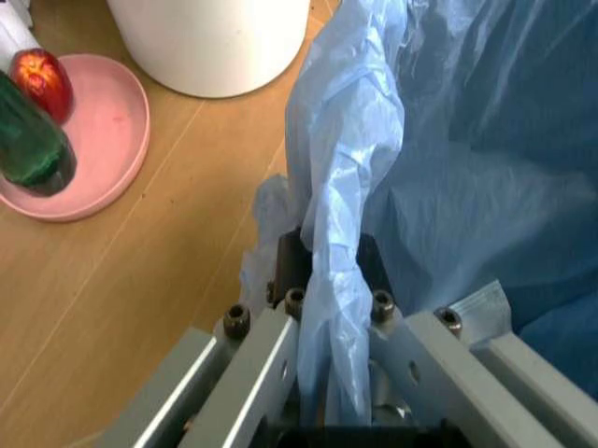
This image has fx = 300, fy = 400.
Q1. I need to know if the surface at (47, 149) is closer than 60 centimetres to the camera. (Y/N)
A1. Y

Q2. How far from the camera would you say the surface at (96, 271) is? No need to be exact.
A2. 40 centimetres

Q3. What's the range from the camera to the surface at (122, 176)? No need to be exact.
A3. 43 centimetres

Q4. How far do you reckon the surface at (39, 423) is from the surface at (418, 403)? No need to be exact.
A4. 44 centimetres

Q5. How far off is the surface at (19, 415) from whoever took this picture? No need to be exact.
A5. 34 centimetres

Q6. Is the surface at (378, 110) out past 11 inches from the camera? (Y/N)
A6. N

